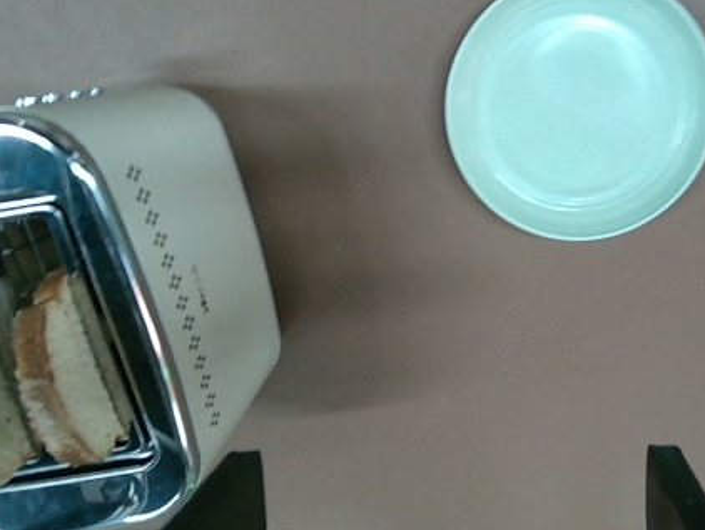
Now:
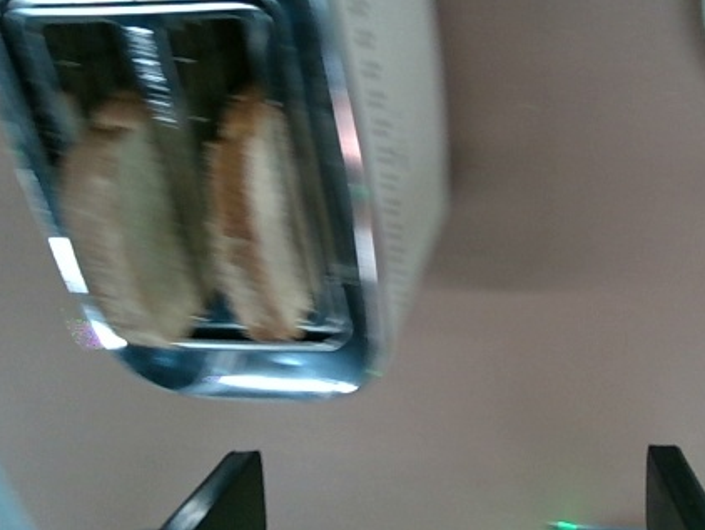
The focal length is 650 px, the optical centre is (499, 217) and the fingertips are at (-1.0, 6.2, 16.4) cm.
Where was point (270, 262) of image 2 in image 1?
[71, 396]
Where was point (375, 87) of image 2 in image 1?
[163, 252]
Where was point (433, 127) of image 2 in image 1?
[247, 275]
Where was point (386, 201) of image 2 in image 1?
[184, 338]
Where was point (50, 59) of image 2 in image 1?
out of view
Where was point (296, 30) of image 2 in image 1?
[82, 221]
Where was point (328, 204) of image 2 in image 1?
[124, 346]
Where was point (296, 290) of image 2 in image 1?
[103, 419]
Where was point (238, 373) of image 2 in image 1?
[70, 506]
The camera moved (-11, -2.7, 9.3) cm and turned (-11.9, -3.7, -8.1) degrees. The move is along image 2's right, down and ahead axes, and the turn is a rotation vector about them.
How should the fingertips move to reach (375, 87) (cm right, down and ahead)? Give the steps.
Same point in image 1: (163, 252)
Lens distortion: small
Corrected for the turn = (163, 252) rotated by (11.9, 3.7, 8.1) degrees = (217, 73)
Parallax in x = 217 − 375 = -158 px
Pixels from centre = 217 − 499 = -282 px
Depth = (focal length × move right − pixels from centre × move ahead) ÷ parallax = (650 × (-11) − (-282) × 9.3) ÷ (-158) = (-7150 − (-2622.6)) ÷ (-158) = -4527.4 ÷ (-158) = 28.7 cm
Right of the camera = (x − centre x) × depth ÷ focal length = (375 − 499) × 28.7 ÷ 650 = -5.5 cm
Down from the camera = (y − centre y) × depth ÷ focal length = (87 − 217) × 28.7 ÷ 650 = -5.7 cm
From the fingertips = (right, down, depth) − fingertips = (-5.5, -5.7, 28.7) − (-1.0, 6.2, 16.4) = (-4.5, -11.9, 12.3) cm
Between the fingers? no
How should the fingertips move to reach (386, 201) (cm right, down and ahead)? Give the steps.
Same point in image 1: (184, 338)
Lens distortion: small
Corrected for the turn = (184, 338) rotated by (11.9, 3.7, 8.1) degrees = (233, 160)
Parallax in x = 233 − 386 = -153 px
Pixels from centre = 233 − 499 = -266 px
Depth = (focal length × move right − pixels from centre × move ahead) ÷ parallax = (650 × (-11) − (-266) × 9.3) ÷ (-153) = (-7150 − (-2473.8)) ÷ (-153) = -4676.2 ÷ (-153) = 30.6 cm
Right of the camera = (x − centre x) × depth ÷ focal length = (386 − 499) × 30.6 ÷ 650 = -5.3 cm
Down from the camera = (y − centre y) × depth ÷ focal length = (201 − 217) × 30.6 ÷ 650 = -0.8 cm
From the fingertips = (right, down, depth) − fingertips = (-5.3, -0.8, 30.6) − (-1.0, 6.2, 16.4) = (-4.3, -7.0, 14.2) cm
Between the fingers? no
